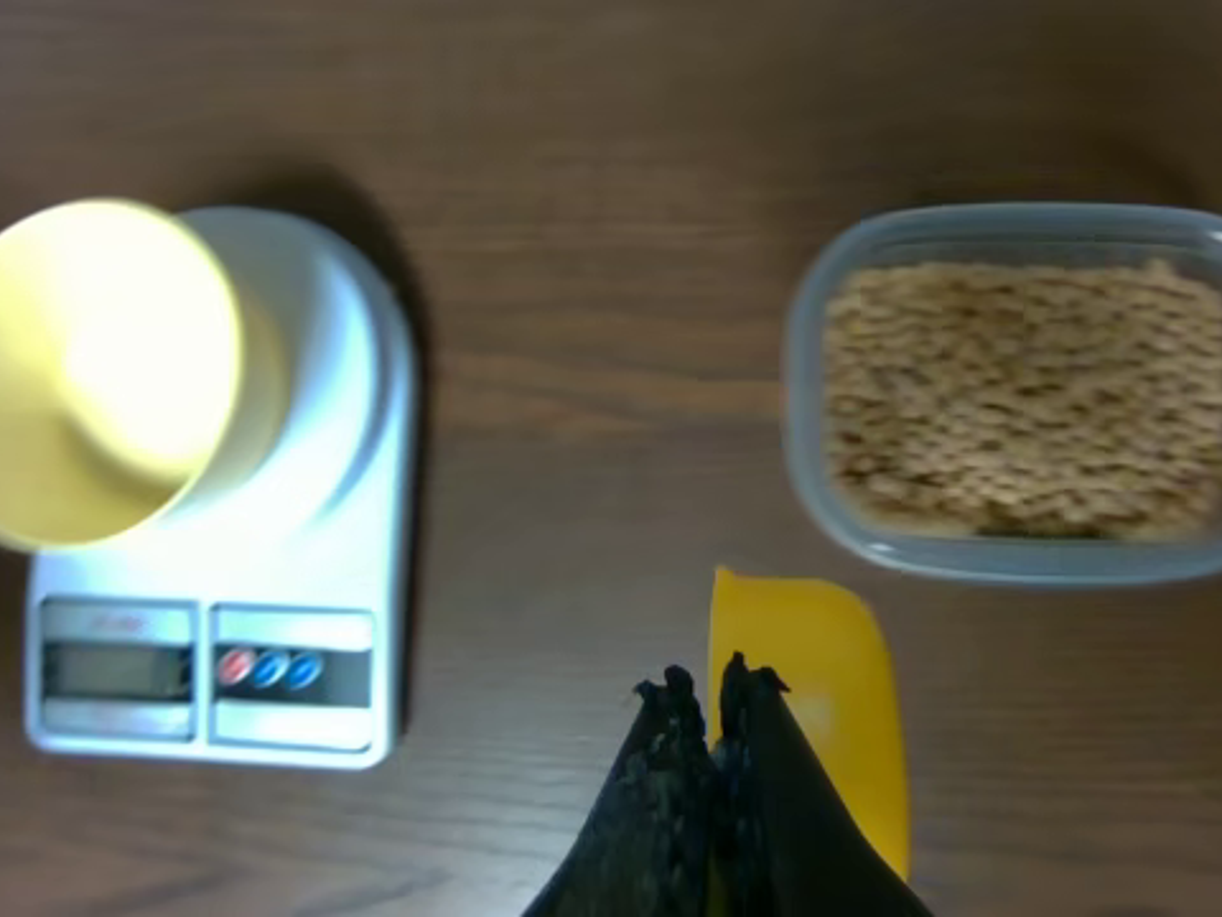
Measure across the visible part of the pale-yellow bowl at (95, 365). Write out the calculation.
True size ≈ 11.2 cm
Edges: (23, 222), (149, 523)
Size in pixels = √((149 − 23)² + (523 − 222)²) = 326 px
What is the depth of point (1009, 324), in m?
0.277
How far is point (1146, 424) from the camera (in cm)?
27.2
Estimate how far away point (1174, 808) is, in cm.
30.6
